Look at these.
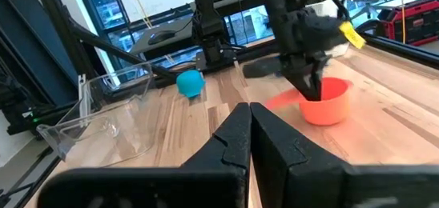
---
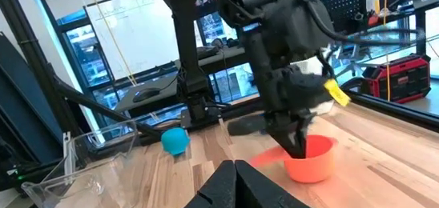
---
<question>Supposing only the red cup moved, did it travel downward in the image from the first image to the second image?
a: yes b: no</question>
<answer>a: yes</answer>
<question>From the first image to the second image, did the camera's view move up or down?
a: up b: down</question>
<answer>a: up</answer>
